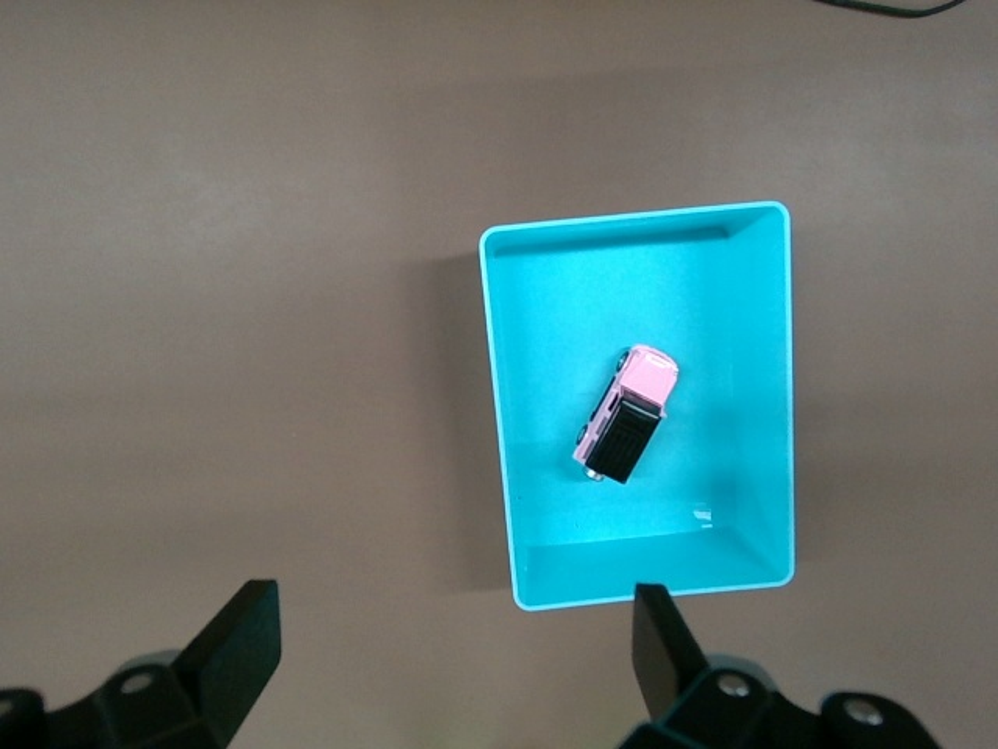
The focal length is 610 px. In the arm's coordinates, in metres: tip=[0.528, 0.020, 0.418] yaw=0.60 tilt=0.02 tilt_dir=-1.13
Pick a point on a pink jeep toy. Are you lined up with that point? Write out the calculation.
Pink jeep toy: at (612, 443)
Where the gripper would land: (488, 379)
Offset right in the picture ≈ 0.111 m
Offset up in the picture ≈ -0.053 m
Picture right, in the arm's axes = (cos(yaw), sin(yaw)) = (cos(0.60), sin(0.60)) = (0.825, 0.565)
Picture up, in the arm's axes = (-sin(yaw), cos(yaw)) = (-0.565, 0.825)
Move = offset right × picture right + offset up × picture up = 0.111 × (0.825, 0.565) + (-0.053) × (-0.565, 0.825) = (0.122, 0.019) m
Goal = tip + move = (0.528, 0.020) + (0.122, 0.019) = (0.650, 0.039) m
Distance to move = √(0.122² + 0.019²) = 0.123 m
Lined up (within 0.02 m)? 0.123 ≥ 0.02, so no
